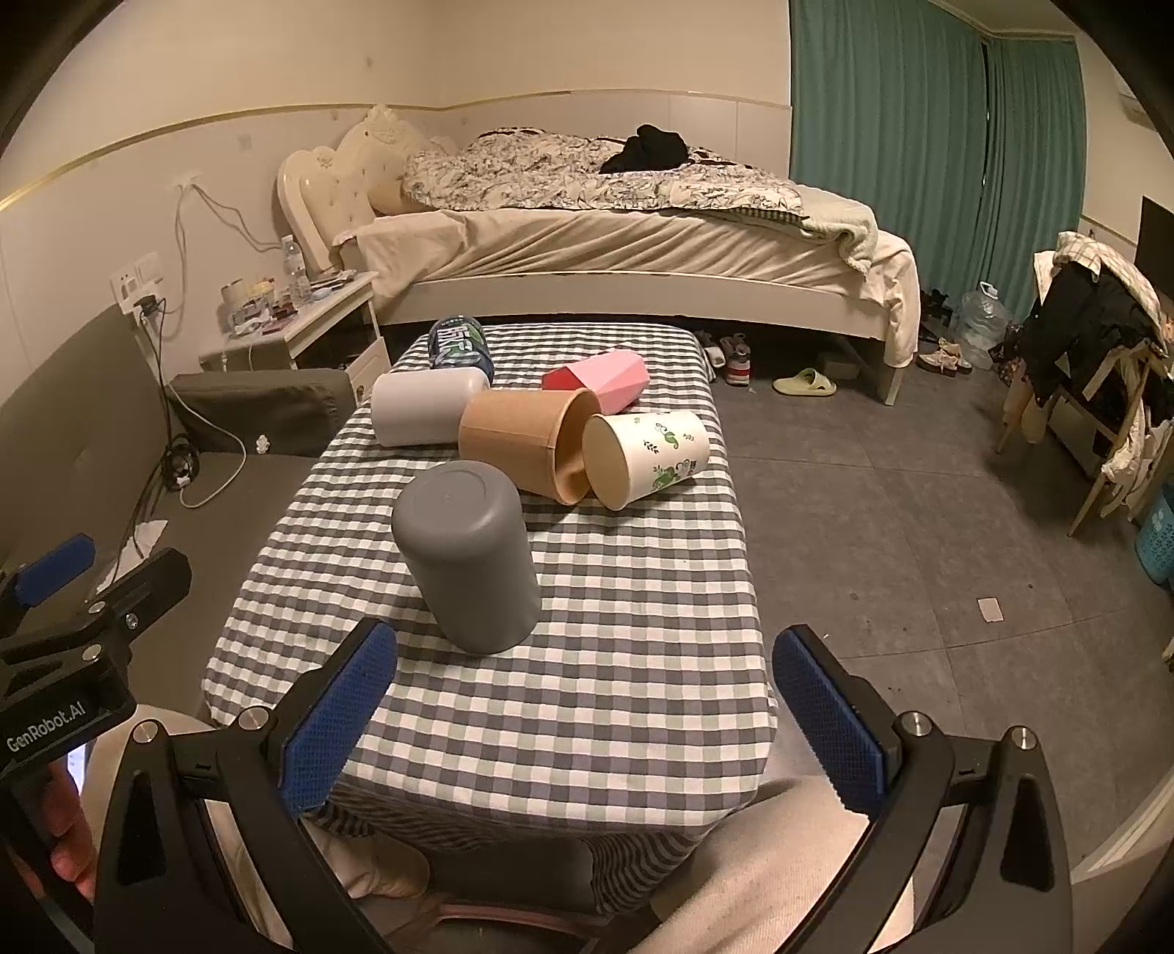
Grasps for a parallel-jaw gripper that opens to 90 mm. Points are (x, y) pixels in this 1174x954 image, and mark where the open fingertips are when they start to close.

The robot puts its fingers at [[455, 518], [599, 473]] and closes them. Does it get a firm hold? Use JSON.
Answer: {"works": false, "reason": "finger_hits_object"}

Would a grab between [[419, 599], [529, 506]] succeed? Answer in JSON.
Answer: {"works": true}

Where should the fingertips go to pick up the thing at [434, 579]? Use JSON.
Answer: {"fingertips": [[387, 570], [542, 517]]}

